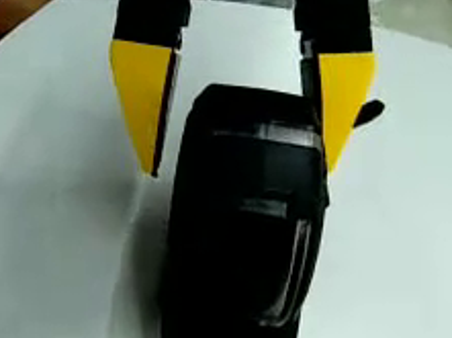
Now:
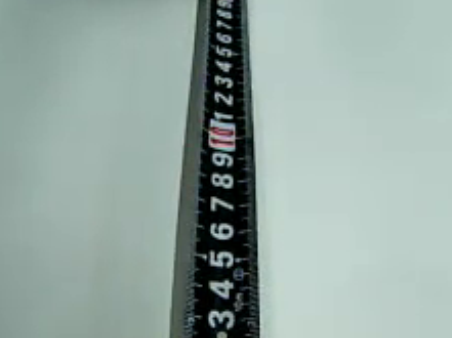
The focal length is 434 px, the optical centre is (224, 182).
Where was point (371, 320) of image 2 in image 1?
out of view
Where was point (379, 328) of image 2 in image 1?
out of view
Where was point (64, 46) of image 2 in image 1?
out of view
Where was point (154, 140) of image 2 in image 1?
out of view
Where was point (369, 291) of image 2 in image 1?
out of view
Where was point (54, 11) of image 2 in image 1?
out of view
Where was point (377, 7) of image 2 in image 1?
out of view
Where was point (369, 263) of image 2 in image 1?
out of view
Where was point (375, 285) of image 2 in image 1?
out of view
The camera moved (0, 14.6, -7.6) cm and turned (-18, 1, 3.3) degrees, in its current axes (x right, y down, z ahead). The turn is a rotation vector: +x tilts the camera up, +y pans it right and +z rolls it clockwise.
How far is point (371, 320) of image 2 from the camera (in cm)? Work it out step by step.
In image 1: out of view, so can't triangulate
Depth ~ 15.0 cm
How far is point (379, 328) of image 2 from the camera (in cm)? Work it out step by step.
In image 1: out of view, so can't triangulate
Depth ~ 14.8 cm
